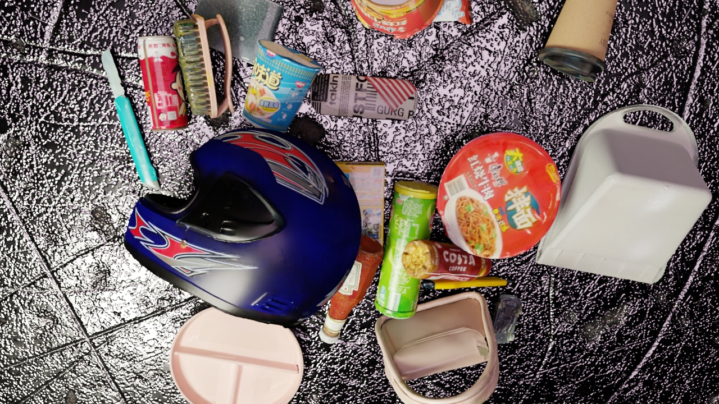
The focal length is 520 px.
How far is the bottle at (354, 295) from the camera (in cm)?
83.6
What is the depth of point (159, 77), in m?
0.728
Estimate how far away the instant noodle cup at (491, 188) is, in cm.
79.9
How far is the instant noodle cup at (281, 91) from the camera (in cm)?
74.6
